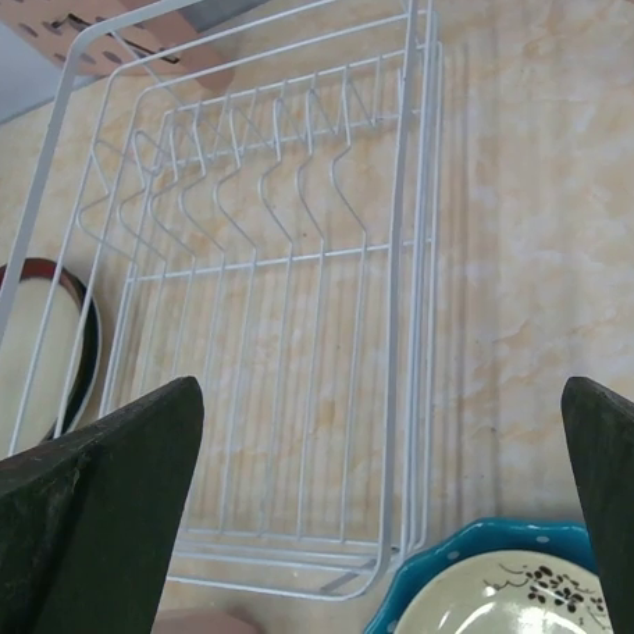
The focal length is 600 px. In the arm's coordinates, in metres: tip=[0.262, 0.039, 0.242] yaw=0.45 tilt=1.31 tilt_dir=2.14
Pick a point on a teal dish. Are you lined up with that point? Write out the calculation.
Teal dish: pixel (559, 540)
Going straight down, the gripper lands at: (547, 490)
Gap right in the picture ≈ 0.009 m
Gap up in the picture ≈ -0.028 m
Picture right, in the arm's axes = (cos(yaw), sin(yaw)) = (cos(0.45), sin(0.45)) = (0.900, 0.435)
Picture up, in the arm's axes = (-sin(yaw), cos(yaw)) = (-0.435, 0.900)
Move = gap right × picture right + gap up × picture up = 0.009 × (0.900, 0.435) + (-0.028) × (-0.435, 0.900) = (0.020, -0.021) m
Target = tip + move = (0.262, 0.039) + (0.020, -0.021) = (0.282, 0.018) m
Length of the move = √(0.020² + (-0.021)²) = 0.029 m
Lined up (within 0.02 m)? 0.029 ≥ 0.02, so no
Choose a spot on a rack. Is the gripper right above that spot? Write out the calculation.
Rack: pixel (248, 248)
Going straight down, the gripper lands at: (547, 490)
Gap right in the picture ≈ -0.224 m
Gap up in the picture ≈ 0.201 m
Picture right, in the arm's axes = (cos(yaw), sin(yaw)) = (cos(0.45), sin(0.45)) = (0.900, 0.435)
Picture up, in the arm's axes = (-sin(yaw), cos(yaw)) = (-0.435, 0.900)
Move = gap right × picture right + gap up × picture up = -0.224 × (0.900, 0.435) + 0.201 × (-0.435, 0.900) = (-0.289, 0.083) m
Target = tip + move = (0.262, 0.039) + (-0.289, 0.083) = (-0.027, 0.122) m
Length of the move = √((-0.289)² + 0.083²) = 0.301 m
Lined up (within 0.02 m)? 0.301 ≥ 0.02, so no
